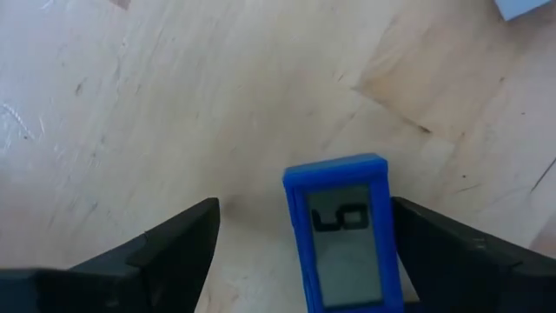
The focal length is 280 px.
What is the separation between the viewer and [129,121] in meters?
0.10

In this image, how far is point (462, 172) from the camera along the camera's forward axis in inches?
3.84

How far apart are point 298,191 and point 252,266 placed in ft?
0.12

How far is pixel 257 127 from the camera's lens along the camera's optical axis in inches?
3.88

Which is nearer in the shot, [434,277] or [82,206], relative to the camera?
[434,277]

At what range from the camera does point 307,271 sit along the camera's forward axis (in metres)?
0.10

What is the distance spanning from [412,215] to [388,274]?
0.02 meters

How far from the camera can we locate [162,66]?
0.10 m

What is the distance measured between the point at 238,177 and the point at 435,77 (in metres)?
0.08

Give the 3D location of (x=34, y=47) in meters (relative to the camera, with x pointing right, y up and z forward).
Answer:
(-0.087, 0.039, 0.098)

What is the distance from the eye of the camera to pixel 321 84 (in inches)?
3.76

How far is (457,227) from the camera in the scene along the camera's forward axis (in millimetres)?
78

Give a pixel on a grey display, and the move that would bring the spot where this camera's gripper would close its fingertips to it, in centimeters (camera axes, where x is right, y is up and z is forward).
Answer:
(345, 235), offset (1.1, -0.6, -1.7)

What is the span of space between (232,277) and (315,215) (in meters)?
0.04

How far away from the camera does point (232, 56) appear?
0.10m

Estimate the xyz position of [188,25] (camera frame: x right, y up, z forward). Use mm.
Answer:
(-31, 45, 95)
